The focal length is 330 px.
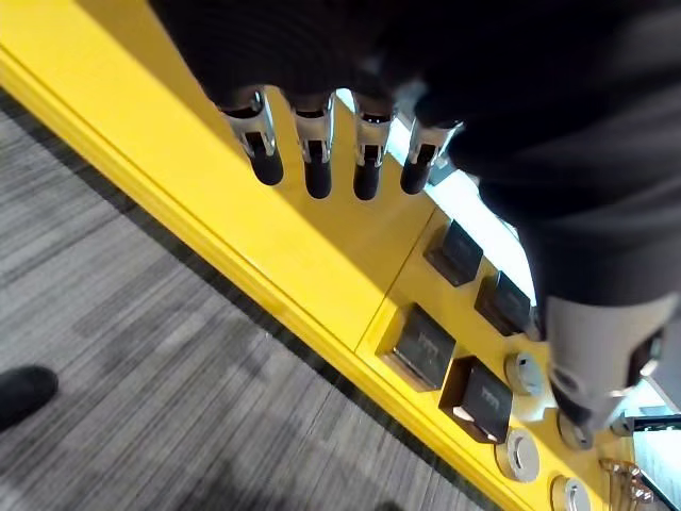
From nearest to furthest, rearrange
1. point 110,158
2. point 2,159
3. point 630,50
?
1. point 630,50
2. point 110,158
3. point 2,159

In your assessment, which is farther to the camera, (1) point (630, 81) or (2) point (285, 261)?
(2) point (285, 261)

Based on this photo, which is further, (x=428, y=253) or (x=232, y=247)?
(x=428, y=253)

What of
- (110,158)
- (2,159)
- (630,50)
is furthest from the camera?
(2,159)

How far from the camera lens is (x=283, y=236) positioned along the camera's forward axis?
47.4 centimetres

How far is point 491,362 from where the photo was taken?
2.083 feet

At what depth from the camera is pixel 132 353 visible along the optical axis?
51.2 cm

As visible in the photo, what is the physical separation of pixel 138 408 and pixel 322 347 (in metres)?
0.287

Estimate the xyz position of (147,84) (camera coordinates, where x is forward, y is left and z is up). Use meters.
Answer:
(0.440, 0.264, 0.251)

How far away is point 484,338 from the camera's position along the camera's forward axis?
0.645 m

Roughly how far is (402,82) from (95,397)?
0.584m

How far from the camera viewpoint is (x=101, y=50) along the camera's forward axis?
16.58 inches

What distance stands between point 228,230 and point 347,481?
0.506 m

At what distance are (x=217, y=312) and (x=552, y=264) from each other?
0.607m

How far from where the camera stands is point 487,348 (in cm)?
64.0

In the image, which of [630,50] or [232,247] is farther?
[232,247]

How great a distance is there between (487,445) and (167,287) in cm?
59.9

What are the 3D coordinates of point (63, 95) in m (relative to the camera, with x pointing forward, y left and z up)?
(0.379, 0.325, 0.206)

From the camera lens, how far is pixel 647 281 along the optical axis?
0.204ft

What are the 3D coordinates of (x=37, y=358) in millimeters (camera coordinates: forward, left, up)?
(449, 419, -113)

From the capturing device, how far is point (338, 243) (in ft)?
1.731

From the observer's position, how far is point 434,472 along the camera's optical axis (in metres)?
0.742

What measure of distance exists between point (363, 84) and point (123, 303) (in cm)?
58.4
